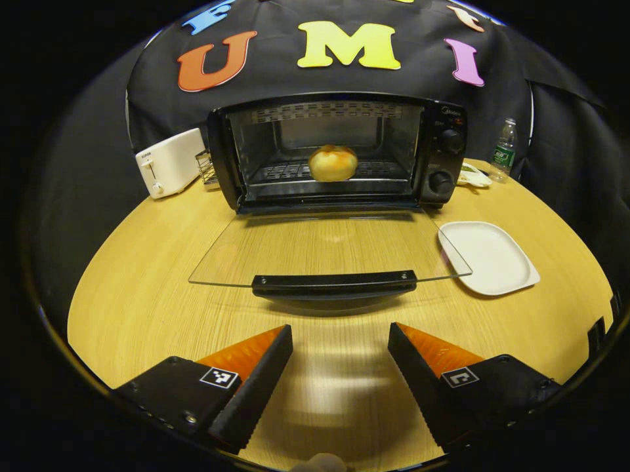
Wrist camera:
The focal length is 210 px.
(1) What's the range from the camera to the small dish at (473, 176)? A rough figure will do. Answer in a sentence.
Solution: From the lens, the small dish at (473, 176) is about 34 cm away.
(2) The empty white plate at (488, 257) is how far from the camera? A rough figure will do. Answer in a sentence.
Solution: From where the picture was taken, the empty white plate at (488, 257) is about 19 cm away.
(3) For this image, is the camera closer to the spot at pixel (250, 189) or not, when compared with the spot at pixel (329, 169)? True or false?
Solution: False.
